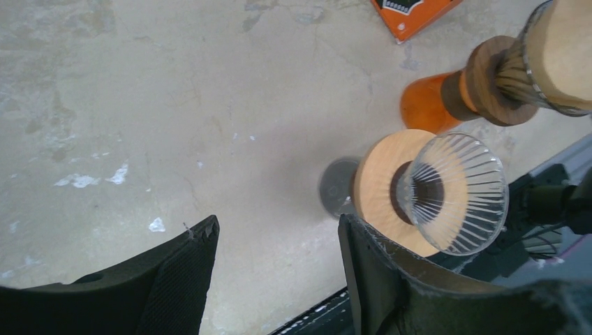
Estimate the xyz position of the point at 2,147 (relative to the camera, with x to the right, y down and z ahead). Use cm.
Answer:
(-30.6, -2.3, 30.5)

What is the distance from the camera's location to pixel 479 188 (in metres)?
0.27

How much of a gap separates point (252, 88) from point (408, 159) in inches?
8.53

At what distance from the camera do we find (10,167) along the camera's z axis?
306 mm

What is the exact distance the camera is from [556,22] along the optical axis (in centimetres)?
24.3

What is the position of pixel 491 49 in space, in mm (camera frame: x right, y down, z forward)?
(204, -130, 318)

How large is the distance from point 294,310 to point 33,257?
0.29 metres

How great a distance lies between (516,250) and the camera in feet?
1.58

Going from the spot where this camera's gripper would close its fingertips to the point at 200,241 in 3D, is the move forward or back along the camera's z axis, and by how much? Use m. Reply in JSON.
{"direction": "back", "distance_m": 0.029}

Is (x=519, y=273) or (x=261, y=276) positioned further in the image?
(x=519, y=273)

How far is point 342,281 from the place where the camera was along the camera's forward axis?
0.40 metres

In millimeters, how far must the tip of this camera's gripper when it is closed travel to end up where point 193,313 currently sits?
57

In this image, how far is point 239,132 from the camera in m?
0.38

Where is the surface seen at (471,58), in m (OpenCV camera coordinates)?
(0.183, -0.120, 0.318)

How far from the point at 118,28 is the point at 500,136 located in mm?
582

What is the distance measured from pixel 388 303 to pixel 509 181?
0.53m

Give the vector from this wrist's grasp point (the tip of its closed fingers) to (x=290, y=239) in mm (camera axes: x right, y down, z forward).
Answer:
(-6, 63, 238)

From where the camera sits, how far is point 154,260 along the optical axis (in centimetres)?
9.0

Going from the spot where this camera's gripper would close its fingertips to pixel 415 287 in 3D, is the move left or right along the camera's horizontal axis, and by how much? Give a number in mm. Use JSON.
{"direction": "right", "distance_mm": 34}

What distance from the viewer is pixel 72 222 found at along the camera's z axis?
12.52 inches

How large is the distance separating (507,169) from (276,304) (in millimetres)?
435

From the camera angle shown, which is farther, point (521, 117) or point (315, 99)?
point (315, 99)

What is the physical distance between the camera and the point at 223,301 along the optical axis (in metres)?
0.36

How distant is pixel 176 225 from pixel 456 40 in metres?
0.51

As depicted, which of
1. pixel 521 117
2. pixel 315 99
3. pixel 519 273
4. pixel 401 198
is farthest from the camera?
pixel 519 273

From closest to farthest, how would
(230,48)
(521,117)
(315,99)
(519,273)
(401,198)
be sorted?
(401,198), (521,117), (230,48), (315,99), (519,273)
